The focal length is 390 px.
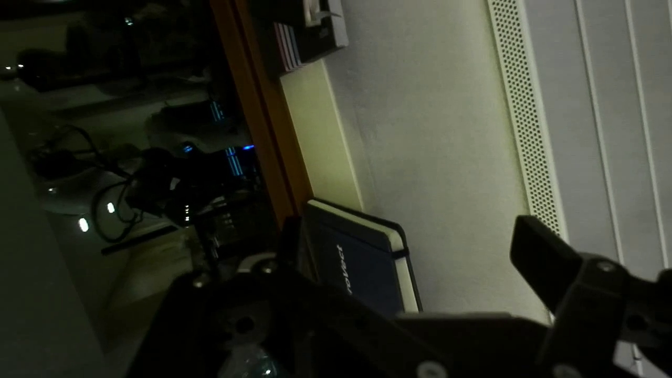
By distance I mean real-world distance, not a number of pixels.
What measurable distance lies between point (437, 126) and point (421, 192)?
6.5cm

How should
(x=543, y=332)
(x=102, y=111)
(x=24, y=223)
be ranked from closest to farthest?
(x=543, y=332)
(x=24, y=223)
(x=102, y=111)

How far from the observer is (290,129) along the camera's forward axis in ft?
1.553

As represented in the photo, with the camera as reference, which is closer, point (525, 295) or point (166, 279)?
point (525, 295)

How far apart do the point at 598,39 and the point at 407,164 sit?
0.718 ft

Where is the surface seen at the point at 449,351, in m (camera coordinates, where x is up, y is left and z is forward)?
(-0.035, -0.024, 0.084)

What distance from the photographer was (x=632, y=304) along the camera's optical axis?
0.355 ft

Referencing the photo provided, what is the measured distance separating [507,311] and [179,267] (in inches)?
177.50

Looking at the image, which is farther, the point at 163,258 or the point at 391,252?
the point at 163,258

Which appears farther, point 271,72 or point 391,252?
point 271,72

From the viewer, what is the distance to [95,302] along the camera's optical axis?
12.645ft

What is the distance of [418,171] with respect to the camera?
1.195 feet

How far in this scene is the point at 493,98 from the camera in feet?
1.254

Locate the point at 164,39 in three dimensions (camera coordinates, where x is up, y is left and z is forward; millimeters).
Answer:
(609, 698, 1549)

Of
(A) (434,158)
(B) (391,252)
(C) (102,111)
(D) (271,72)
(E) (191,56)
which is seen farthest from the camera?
(C) (102,111)

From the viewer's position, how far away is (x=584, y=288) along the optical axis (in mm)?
99

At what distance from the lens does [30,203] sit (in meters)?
3.439

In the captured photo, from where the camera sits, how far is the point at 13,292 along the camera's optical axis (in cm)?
337.8

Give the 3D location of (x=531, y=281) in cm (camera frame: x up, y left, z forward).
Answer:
(-3.5, -7.4, 14.7)

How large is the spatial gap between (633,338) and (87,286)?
457.5cm

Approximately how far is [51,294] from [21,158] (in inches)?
49.24

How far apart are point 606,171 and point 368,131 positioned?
0.240 meters

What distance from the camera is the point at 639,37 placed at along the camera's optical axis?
1.300 feet
